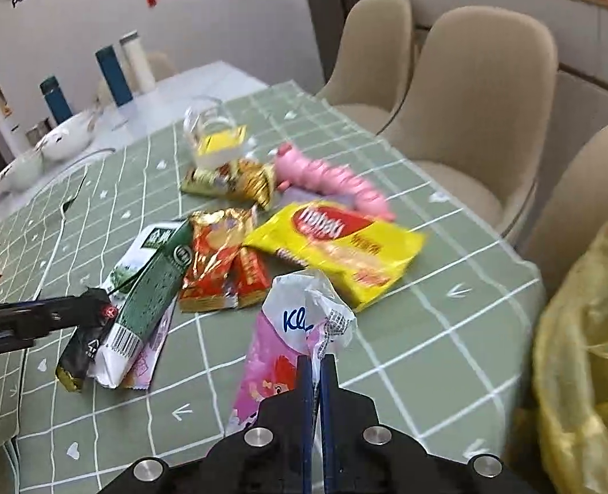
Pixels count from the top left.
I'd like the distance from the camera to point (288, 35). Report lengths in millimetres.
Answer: 1829 millimetres.
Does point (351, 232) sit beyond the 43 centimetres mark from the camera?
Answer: No.
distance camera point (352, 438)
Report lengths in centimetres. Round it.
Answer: 8 centimetres.
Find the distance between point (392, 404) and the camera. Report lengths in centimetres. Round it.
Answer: 18 centimetres.
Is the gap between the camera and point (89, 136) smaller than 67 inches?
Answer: Yes.
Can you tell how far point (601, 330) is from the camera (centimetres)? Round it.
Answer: 13 centimetres.
